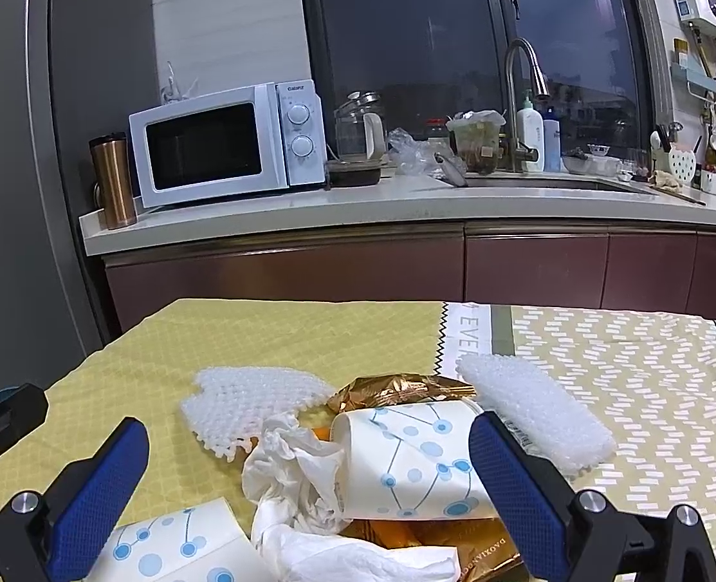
<question>Depth difference? point (350, 370) vs. point (493, 392). Give it in inches. No need to be exact.</question>
<answer>Point (350, 370) is 4 inches farther back.</answer>
<question>Now determine: the yellow tablecloth at (149, 353) or point (37, 559), which is farther from the camera?</question>
<answer>The farther one is the yellow tablecloth at (149, 353).</answer>
<question>how far behind point (49, 183), depth-wise, is point (379, 110), in inches? No need to be exact.</question>
<answer>by 20 inches</answer>
